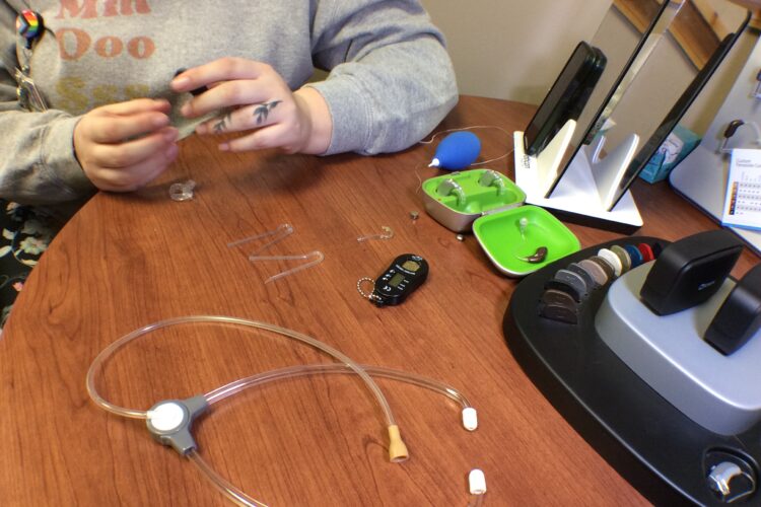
what depth is the white phone stand at [579, 180] at
The depth is 605mm.

What's the camera's distance to the hearing aid case at [499, 220]?
About 537mm.

In terms of distance to the camera, which is greater: the surface at [51, 355] or the black tablet device at [673, 117]?
The black tablet device at [673, 117] is more distant.

Let me know whether the surface at [287, 209] is farther from the camera than 1000mm. Reply YES or NO.
NO

